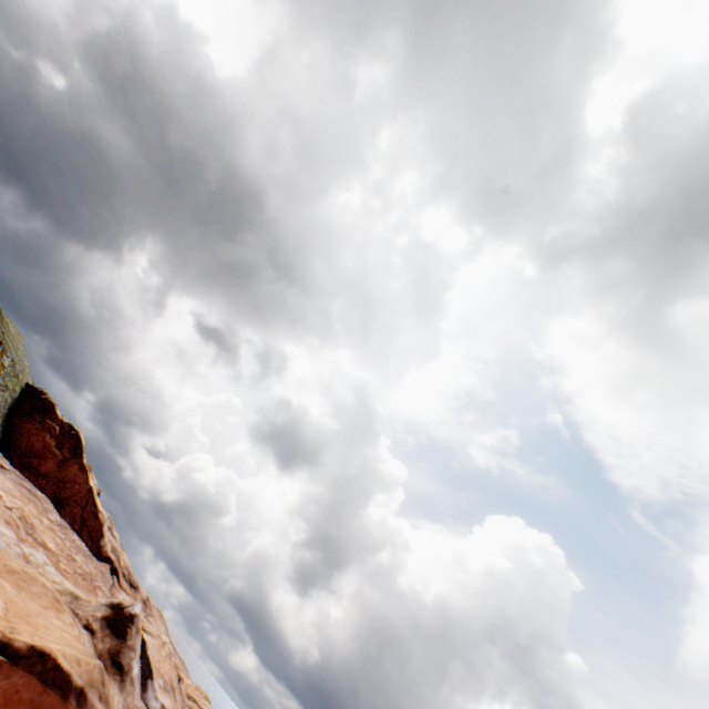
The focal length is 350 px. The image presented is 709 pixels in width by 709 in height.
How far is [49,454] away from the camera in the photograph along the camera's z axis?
44.8m

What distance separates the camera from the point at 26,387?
47750 millimetres

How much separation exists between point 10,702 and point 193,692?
42.3 m

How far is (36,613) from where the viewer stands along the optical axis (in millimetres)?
10562

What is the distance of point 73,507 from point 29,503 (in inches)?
720

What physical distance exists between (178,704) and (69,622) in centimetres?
2853

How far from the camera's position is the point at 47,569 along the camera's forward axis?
2383 cm

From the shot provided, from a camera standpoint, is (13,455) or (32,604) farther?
(13,455)

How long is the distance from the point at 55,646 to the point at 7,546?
33.9ft

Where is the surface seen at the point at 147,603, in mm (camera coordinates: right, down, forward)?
(-30853, 37139, 52938)

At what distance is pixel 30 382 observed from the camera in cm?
4941

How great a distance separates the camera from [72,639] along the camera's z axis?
10898 mm

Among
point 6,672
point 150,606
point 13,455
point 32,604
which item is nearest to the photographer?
point 6,672

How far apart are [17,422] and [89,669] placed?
161 feet

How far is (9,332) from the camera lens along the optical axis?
48812 mm

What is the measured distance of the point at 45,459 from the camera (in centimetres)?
4431

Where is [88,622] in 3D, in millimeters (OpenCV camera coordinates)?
(-15912, 15978, 21172)

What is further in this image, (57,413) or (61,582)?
(57,413)

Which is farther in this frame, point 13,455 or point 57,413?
point 57,413

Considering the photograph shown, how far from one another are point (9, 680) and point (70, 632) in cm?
414

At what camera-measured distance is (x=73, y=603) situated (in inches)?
867

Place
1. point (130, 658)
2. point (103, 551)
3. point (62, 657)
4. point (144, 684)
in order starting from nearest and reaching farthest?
point (62, 657) → point (130, 658) → point (144, 684) → point (103, 551)

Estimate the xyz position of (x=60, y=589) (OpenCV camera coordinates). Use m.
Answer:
(-18.55, 14.85, 22.36)
